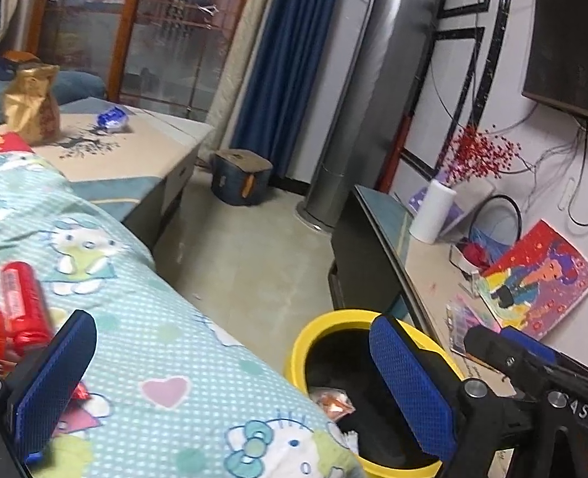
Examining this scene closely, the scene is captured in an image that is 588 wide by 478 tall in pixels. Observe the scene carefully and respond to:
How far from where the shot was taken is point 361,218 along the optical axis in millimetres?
1225

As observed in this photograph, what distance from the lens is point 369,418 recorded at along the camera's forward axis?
1.737 ft

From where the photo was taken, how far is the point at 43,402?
6.0 centimetres

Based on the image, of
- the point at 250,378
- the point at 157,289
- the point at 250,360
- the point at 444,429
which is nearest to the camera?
the point at 444,429

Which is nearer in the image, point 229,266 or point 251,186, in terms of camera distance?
point 229,266

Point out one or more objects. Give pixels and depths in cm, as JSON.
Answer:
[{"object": "red tube", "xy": [23, 301], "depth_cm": 19.3}, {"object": "Hello Kitty blanket", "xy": [180, 390], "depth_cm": 22.0}, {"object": "yellow-rimmed bin", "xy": [352, 318], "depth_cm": 47.8}]

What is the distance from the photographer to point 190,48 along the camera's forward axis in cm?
203.1

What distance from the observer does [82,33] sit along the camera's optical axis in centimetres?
183.9

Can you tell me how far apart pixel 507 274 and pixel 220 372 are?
89.0 cm

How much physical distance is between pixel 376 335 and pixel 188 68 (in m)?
2.451

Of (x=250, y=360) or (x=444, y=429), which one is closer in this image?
(x=444, y=429)

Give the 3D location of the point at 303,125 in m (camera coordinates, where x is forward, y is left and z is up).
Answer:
(2.122, -0.077, 0.729)

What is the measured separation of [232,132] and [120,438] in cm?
200.9

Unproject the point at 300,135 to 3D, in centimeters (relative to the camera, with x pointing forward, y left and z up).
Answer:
(214.8, -5.7, 66.9)

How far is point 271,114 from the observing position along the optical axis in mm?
1919

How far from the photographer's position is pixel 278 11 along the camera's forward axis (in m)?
1.662

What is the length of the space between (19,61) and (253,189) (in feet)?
6.096

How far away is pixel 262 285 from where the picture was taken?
4.409 feet
